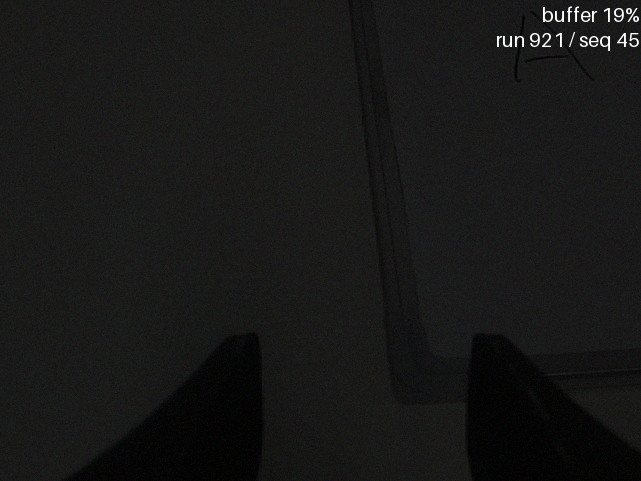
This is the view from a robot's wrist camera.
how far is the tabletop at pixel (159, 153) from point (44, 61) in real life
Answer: About 0.149 m.
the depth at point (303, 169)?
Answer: About 0.446 m.
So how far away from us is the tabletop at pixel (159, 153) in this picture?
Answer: About 0.462 m.
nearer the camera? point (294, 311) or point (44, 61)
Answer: Point (294, 311).
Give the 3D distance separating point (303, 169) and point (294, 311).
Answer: About 0.110 m.
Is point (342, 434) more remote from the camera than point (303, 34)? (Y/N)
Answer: N.
